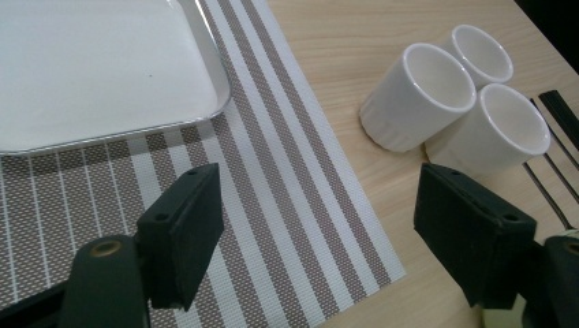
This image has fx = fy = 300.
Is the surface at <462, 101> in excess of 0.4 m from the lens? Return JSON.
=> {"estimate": false}
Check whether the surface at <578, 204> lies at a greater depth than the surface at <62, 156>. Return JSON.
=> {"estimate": true}
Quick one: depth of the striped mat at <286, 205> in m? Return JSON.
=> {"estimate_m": 0.206}
